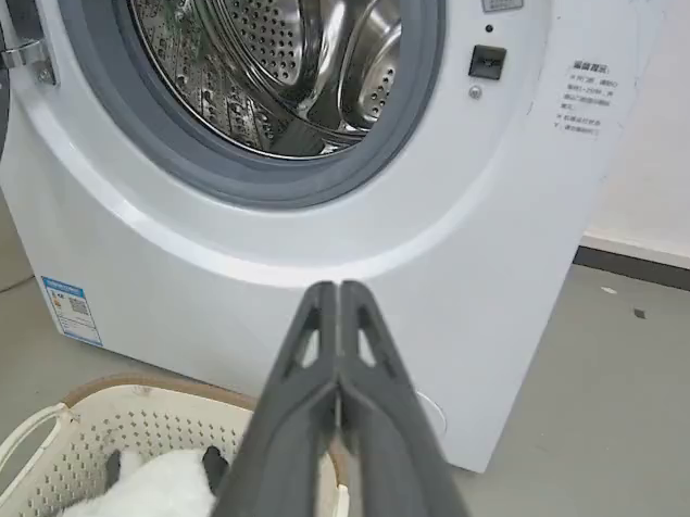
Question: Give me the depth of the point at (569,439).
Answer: approximately 28.0 inches

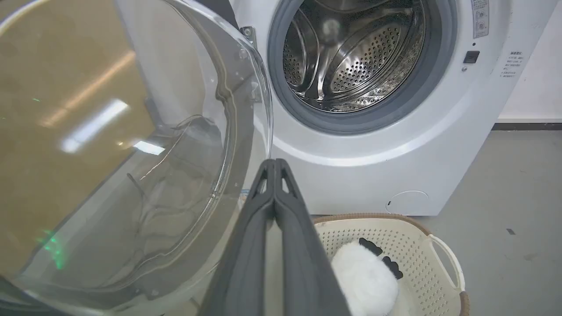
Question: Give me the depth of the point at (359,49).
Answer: approximately 28.5 inches

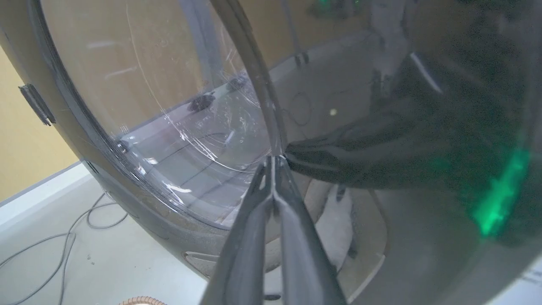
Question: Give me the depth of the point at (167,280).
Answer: approximately 21.0 inches

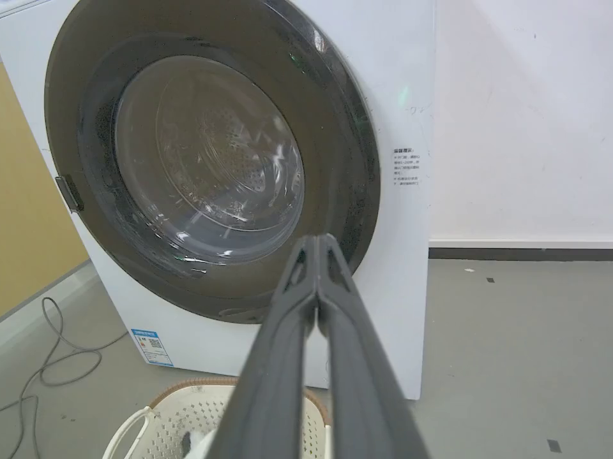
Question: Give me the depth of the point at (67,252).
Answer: approximately 43.9 inches

